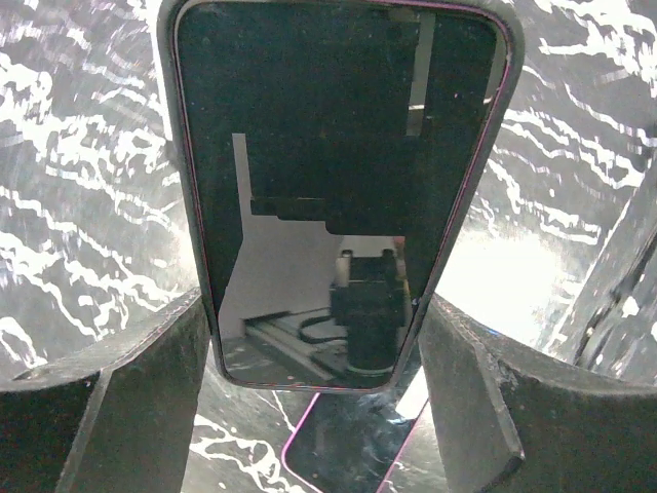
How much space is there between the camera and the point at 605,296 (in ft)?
0.996

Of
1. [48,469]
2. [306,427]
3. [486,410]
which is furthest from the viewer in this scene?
[306,427]

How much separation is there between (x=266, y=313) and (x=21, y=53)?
17.00 inches

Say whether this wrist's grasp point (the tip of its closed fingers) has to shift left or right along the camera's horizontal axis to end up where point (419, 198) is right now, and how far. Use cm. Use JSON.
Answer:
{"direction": "right", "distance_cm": 2.6}

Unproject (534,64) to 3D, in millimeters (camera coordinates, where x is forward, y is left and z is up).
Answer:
(343, -184, 160)

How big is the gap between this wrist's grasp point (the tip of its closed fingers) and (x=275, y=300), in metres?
0.027

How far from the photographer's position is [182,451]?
111mm

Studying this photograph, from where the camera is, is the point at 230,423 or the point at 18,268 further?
the point at 18,268

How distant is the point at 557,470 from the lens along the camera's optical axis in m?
0.064

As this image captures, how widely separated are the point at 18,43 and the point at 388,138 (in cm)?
46.7

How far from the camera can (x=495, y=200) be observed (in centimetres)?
32.1

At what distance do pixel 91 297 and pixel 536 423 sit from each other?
347 mm

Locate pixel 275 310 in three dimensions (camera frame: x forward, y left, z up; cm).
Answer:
(12.9, 1.4, -1.9)

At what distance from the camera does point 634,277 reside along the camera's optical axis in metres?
0.305

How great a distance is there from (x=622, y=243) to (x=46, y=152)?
19.48 inches

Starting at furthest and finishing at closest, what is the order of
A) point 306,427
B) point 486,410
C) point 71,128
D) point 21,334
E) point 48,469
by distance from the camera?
1. point 71,128
2. point 21,334
3. point 306,427
4. point 486,410
5. point 48,469

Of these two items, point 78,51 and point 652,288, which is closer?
point 652,288

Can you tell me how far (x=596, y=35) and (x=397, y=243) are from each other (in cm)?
37.0

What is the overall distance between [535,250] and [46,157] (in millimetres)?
427

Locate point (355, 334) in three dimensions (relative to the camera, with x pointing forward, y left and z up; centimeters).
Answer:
(13.5, -1.2, -2.8)

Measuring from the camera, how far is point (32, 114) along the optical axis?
371 millimetres

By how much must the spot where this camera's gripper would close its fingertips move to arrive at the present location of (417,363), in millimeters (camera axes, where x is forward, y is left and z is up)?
(149, -73, -66)

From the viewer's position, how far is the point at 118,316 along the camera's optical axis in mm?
324

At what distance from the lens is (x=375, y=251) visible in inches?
4.40

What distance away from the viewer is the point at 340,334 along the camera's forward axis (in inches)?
5.33

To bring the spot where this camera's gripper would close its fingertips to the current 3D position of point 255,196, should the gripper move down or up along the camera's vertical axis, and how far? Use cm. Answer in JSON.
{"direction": "up", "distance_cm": 3.2}

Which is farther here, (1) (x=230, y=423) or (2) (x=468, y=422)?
(1) (x=230, y=423)
